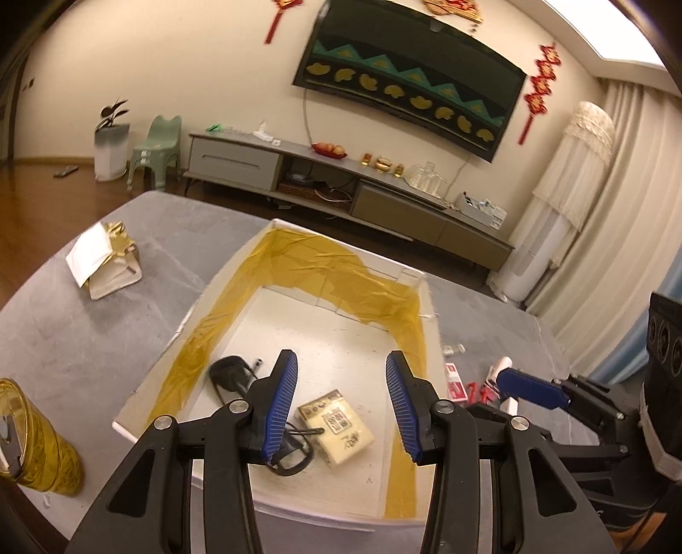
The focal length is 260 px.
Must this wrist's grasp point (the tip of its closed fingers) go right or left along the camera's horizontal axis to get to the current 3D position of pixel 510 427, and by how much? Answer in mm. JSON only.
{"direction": "right", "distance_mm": 54}

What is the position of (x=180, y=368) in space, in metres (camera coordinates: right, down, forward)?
(-0.135, 0.067, 0.183)

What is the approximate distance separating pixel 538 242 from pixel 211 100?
2.527 meters

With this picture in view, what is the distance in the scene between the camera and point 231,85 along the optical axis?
50.07 inches

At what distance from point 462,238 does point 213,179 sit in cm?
162.6

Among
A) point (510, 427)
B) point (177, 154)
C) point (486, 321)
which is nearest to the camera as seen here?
point (510, 427)

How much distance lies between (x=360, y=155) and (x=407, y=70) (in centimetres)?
69.3

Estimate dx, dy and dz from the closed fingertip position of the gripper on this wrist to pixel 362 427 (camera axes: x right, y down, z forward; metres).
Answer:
(0.023, 0.111, 0.117)

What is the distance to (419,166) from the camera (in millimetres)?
1531

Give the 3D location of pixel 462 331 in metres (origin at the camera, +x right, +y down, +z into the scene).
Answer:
(0.246, 0.087, 0.486)

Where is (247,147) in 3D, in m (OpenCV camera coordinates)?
(-0.533, -0.813, 1.280)

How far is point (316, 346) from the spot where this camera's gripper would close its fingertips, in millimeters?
223

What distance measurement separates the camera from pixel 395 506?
6.92 inches

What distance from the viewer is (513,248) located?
1.555 meters

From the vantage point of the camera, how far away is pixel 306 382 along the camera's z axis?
0.983 ft

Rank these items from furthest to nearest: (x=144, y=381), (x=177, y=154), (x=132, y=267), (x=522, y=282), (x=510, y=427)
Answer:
1. (x=522, y=282)
2. (x=177, y=154)
3. (x=132, y=267)
4. (x=144, y=381)
5. (x=510, y=427)

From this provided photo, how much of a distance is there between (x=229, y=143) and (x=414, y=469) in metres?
1.639

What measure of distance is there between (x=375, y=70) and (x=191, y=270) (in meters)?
1.563

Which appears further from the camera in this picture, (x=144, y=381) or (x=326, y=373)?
(x=326, y=373)

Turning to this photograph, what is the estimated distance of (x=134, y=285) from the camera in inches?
12.11

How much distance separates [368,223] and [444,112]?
35.92 inches

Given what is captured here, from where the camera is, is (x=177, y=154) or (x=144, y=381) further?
(x=177, y=154)

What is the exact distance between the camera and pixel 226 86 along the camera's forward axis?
127.5cm

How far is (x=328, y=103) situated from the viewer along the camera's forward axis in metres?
1.392

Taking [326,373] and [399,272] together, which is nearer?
[326,373]

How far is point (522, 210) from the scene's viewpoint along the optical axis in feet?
5.644

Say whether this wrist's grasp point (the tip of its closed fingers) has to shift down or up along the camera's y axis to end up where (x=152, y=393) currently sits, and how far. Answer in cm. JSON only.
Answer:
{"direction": "down", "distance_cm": 3.9}
